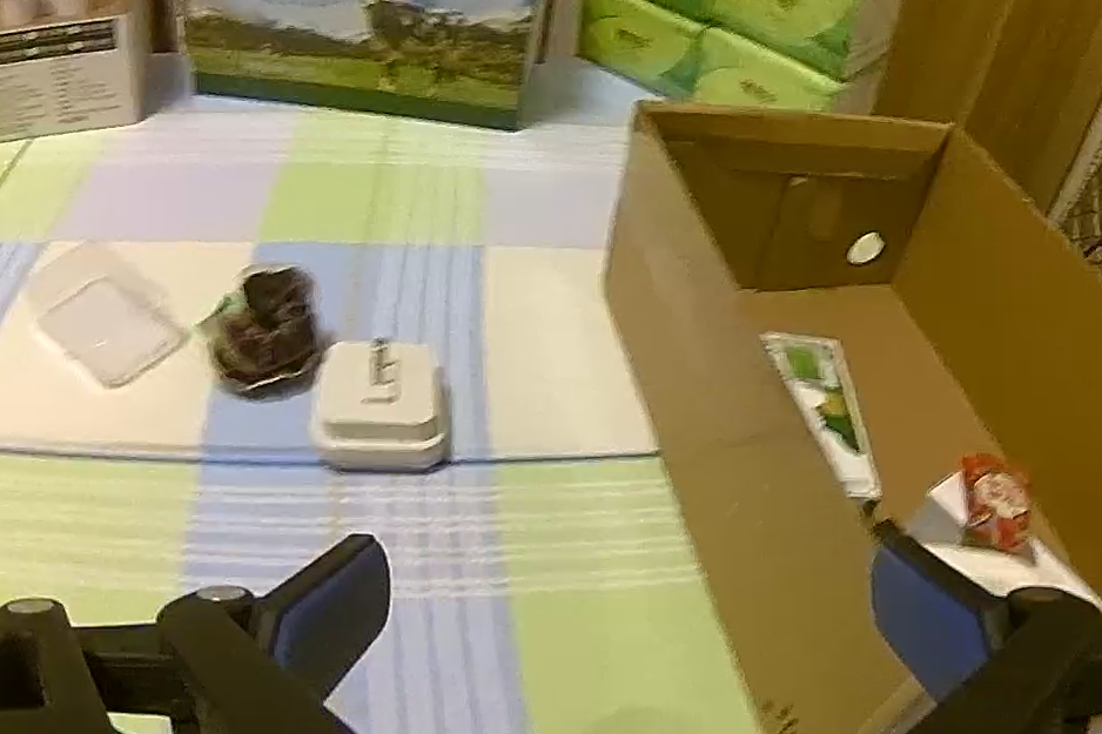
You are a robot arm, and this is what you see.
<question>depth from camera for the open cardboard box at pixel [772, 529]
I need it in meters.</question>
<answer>0.323 meters</answer>
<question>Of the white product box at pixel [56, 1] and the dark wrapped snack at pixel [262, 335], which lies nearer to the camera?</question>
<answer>the dark wrapped snack</answer>
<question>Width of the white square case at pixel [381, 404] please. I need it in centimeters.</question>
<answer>6.5 centimeters</answer>
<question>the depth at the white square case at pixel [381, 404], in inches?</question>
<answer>15.9 inches</answer>
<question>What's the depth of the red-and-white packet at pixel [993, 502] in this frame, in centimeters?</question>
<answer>38.3 centimeters</answer>
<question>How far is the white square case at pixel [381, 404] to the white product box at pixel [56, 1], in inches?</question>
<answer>16.2 inches</answer>
